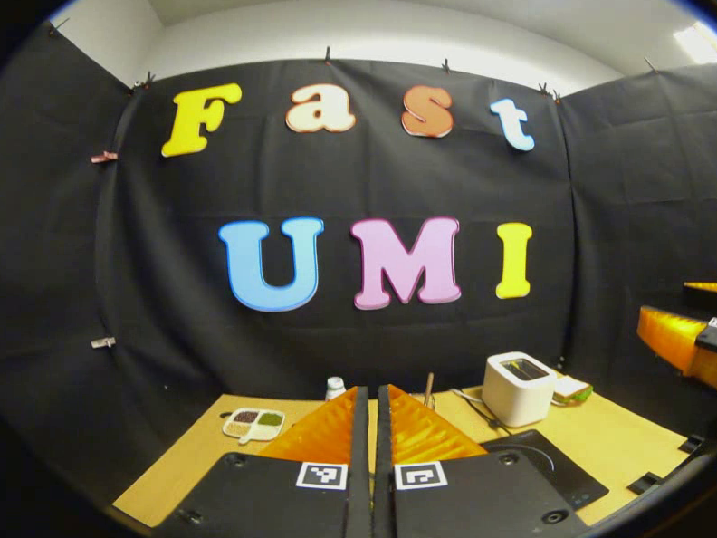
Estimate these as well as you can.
[request] Find the depth of pixel (x=532, y=156). (in mm)
[reply] approximately 942 mm
[request] Tell me the distance from the viewpoint to pixel (x=329, y=139). (in mm)
[reply] approximately 861 mm
[request] Find the distance between pixel (x=604, y=170) and the camera. (in mm)
[reply] approximately 810 mm
[request] Tell me the distance from the camera to pixel (x=323, y=280). (in mm)
[reply] approximately 899 mm
[request] Looking at this photo, what's the depth of pixel (x=383, y=244) in mm?
[reply] approximately 908 mm
[request] What's the distance from my viewpoint to pixel (x=527, y=317) in mm?
[reply] approximately 956 mm
[request] From the camera, how far is pixel (x=450, y=104) in mm?
[reply] approximately 901 mm
